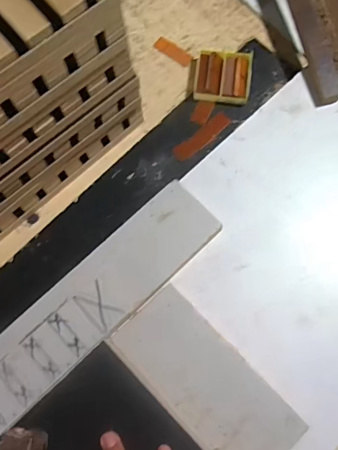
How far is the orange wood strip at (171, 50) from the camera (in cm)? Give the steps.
Edges: (156, 40), (191, 63)
True size ≈ 5.1 cm
Apparent size = √((191 − 156)² + (63 − 40)²) = 42 px
Focal length ≈ 400 px
Depth = focal length × true size / apparent size = 400 × 5.1 / 42 = 48.6 cm
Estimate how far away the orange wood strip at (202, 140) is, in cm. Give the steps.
Edges: (176, 159), (227, 117)
True size ≈ 7.9 cm
Apparent size = √((227 − 176)² + (159 − 117)²) = 66 px
Depth = focal length × true size / apparent size = 400 × 7.9 / 66 = 47.9 cm
